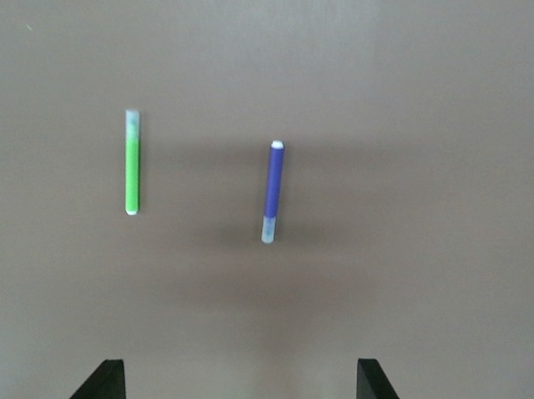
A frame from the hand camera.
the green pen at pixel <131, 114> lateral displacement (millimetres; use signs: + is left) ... 152
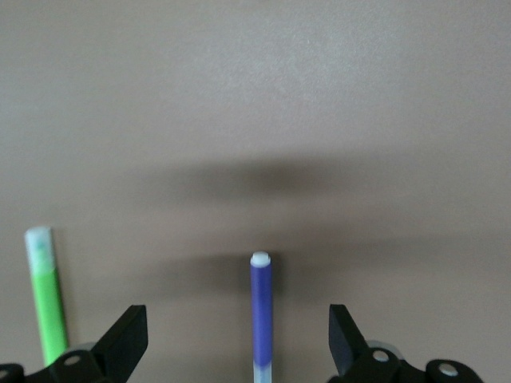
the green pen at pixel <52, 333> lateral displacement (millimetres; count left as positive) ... 165
